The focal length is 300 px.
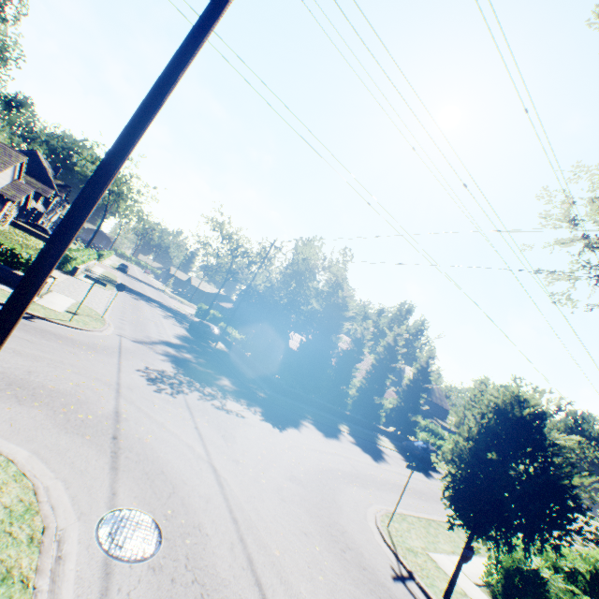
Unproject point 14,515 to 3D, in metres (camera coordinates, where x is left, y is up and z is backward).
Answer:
(4.20, -3.18, -4.41)

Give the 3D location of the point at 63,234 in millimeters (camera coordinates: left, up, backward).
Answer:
(2803, 772, -3553)

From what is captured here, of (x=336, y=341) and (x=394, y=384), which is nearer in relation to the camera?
(x=336, y=341)

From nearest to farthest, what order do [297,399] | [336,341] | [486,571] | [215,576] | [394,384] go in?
1. [215,576]
2. [486,571]
3. [297,399]
4. [336,341]
5. [394,384]

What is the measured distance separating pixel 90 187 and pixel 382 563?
36.1 feet

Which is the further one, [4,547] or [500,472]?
[500,472]

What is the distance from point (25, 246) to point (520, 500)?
39.1m

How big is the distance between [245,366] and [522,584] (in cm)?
2193

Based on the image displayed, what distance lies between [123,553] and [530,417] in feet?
33.0

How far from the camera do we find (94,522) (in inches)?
199

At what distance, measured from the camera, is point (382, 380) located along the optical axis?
29906 mm

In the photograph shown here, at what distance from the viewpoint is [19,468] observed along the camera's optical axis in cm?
520

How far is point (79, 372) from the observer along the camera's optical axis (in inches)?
390

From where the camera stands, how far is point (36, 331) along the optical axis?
11242 millimetres

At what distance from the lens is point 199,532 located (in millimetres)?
6043

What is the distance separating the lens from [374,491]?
1362cm

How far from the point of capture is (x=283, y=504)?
28.1 ft

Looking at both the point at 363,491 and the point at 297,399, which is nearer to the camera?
the point at 363,491

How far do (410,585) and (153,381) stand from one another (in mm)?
10984

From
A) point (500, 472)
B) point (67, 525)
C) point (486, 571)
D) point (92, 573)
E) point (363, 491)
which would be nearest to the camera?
point (92, 573)

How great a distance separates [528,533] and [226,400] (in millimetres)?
12201

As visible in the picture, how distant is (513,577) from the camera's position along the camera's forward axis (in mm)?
9023

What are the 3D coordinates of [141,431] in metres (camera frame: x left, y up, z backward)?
(4.43, -3.72, -8.42)
